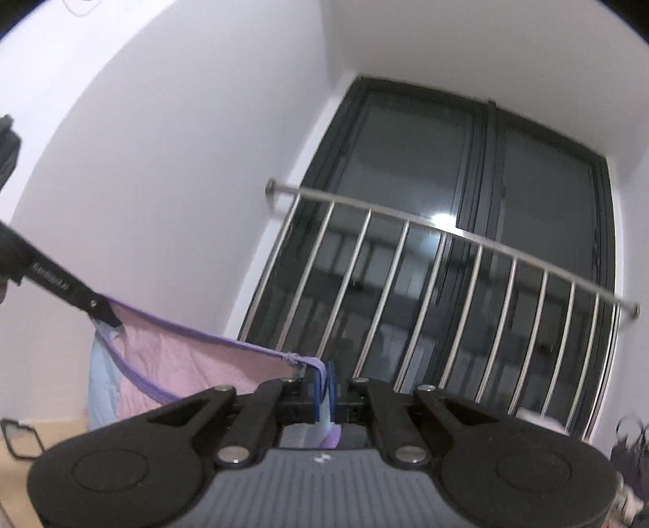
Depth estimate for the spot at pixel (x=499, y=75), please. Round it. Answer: 89 centimeters.
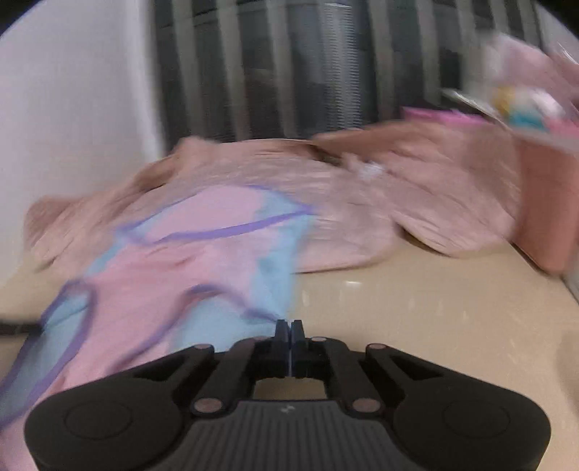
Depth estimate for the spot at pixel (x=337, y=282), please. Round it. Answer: 24 centimeters.
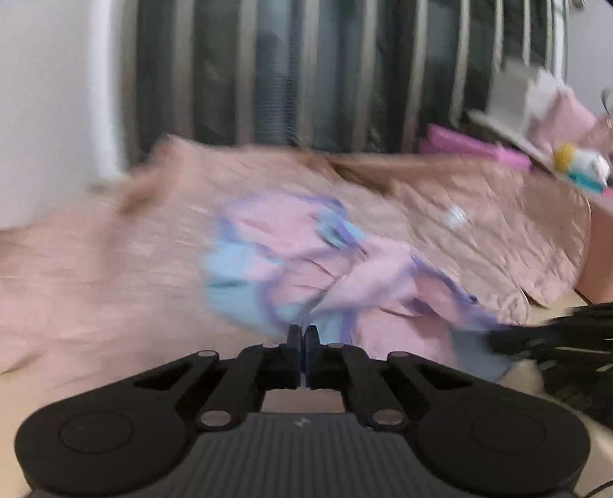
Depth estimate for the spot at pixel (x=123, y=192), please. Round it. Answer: 39 centimeters.
